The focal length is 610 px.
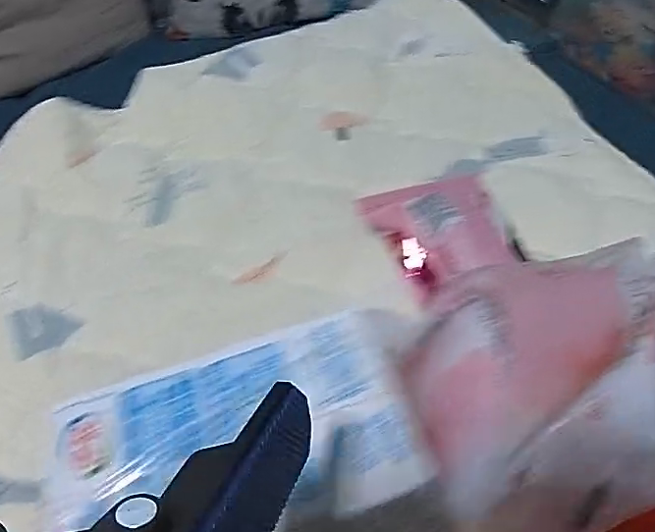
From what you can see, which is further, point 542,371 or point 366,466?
point 542,371

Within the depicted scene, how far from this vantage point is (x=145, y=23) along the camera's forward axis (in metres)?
1.32

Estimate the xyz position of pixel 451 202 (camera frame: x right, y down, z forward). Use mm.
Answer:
(62, -32, 301)

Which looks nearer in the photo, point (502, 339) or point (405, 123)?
point (502, 339)

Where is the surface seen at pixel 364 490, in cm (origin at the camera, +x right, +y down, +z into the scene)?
(0.6, 5.1, 13.2)

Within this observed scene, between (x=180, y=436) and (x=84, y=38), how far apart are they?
131.3 centimetres

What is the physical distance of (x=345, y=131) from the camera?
0.40 m

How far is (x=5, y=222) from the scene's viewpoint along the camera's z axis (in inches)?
14.63

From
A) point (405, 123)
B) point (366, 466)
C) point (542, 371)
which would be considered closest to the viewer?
point (366, 466)

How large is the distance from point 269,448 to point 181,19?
1383mm

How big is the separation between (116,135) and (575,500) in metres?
0.39

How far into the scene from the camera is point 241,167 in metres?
0.39

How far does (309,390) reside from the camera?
0.512ft

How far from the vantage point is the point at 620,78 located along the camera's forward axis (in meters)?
0.95

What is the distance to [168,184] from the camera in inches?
15.02

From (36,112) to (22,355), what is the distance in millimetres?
217

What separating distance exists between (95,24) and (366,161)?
1.12 meters

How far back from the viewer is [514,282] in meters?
0.18

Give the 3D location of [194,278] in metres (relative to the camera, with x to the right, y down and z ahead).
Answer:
(-0.073, 0.007, 0.324)

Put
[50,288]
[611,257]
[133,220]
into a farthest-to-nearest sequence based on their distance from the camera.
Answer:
1. [133,220]
2. [50,288]
3. [611,257]

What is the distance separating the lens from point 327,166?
0.38m

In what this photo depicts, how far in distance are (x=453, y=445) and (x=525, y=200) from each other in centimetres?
22.9

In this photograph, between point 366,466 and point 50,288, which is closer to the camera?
point 366,466
